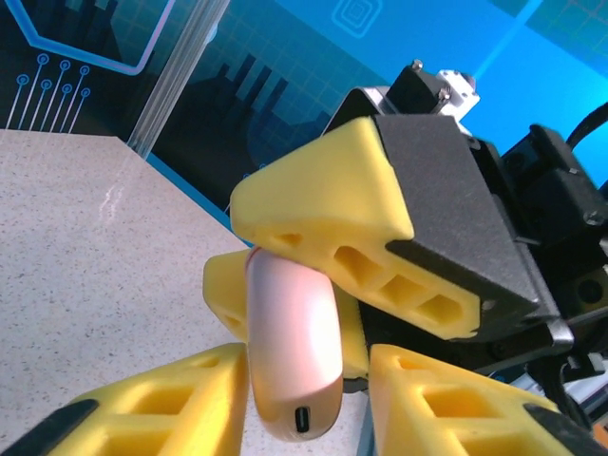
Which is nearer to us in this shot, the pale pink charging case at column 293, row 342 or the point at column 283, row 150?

The pale pink charging case at column 293, row 342.

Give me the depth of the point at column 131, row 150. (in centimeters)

77.8 centimeters.

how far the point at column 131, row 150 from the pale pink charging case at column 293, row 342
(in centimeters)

81.4 centimeters.

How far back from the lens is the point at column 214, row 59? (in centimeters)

76.7 centimeters.

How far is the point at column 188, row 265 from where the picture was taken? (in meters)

0.574 meters.

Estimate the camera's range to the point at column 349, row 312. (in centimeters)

13.2 centimeters.

